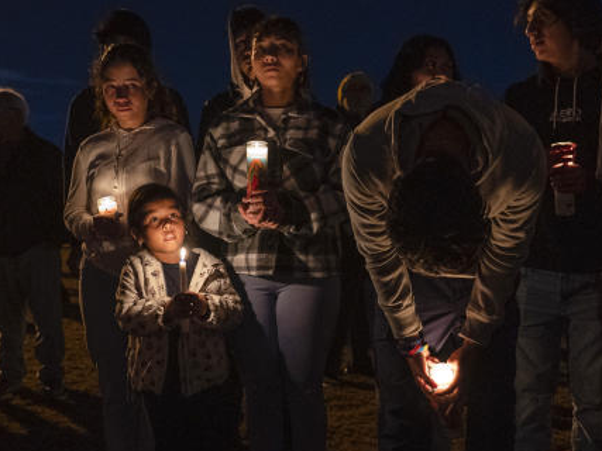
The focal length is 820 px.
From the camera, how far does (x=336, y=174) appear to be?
12.2 ft

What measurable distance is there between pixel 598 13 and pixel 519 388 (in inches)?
69.2

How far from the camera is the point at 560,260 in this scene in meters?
3.72

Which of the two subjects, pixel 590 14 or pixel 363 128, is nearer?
pixel 363 128

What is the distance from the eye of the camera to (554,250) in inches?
147

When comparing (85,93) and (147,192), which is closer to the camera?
(147,192)

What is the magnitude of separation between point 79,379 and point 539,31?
5.00 m

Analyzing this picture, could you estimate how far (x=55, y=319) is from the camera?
645 cm

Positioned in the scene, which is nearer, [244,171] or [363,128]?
[363,128]

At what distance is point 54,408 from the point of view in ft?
20.2

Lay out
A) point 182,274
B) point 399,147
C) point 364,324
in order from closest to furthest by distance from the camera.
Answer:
point 399,147
point 182,274
point 364,324

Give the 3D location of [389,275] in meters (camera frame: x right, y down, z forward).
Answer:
(0.33, 0.19, 3.02)

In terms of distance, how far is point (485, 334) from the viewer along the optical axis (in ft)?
9.62

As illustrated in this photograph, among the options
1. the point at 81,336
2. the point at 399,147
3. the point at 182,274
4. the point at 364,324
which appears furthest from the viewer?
the point at 81,336

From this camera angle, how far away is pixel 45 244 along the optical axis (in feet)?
20.7

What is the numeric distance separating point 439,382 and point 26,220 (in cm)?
420

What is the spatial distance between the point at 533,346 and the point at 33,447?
3.25 meters

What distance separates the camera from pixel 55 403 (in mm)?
6274

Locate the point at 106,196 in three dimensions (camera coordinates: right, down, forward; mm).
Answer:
(-895, -126, 3818)

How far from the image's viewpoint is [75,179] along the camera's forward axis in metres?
4.02

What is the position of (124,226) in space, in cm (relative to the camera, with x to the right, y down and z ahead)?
(-79, 1, 371)

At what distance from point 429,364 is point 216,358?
0.98 m

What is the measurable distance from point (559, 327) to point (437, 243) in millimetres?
1350
